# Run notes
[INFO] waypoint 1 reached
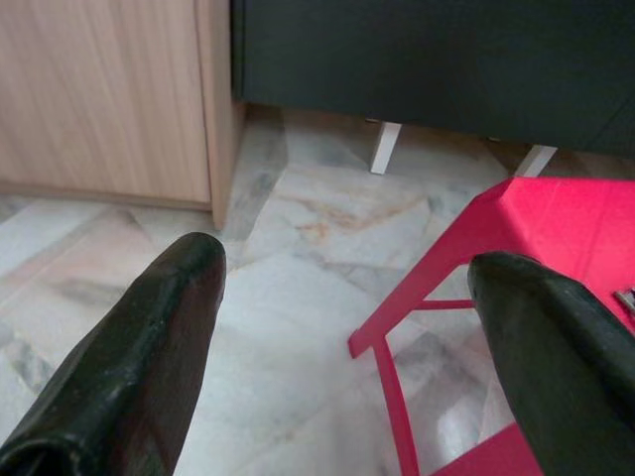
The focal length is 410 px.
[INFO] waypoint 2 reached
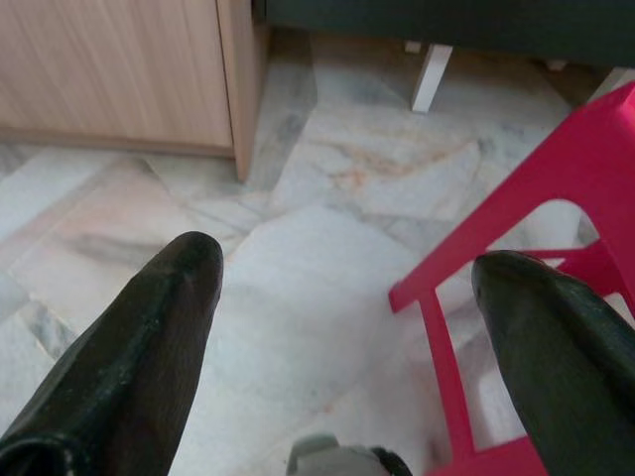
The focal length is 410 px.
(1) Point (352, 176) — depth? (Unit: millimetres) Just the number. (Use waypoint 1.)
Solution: 1024
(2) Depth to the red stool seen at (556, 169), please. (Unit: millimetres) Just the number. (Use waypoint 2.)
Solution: 327
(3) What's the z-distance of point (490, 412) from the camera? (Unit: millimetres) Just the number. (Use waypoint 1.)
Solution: 693
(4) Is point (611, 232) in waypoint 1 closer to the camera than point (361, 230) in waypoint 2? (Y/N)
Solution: Y
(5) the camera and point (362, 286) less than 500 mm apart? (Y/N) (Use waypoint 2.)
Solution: N
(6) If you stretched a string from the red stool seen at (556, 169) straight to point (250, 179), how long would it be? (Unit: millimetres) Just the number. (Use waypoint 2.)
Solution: 544
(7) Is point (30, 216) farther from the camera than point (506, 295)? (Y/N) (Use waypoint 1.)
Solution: Y
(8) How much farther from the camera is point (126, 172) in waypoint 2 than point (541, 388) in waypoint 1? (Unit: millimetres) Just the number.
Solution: 668
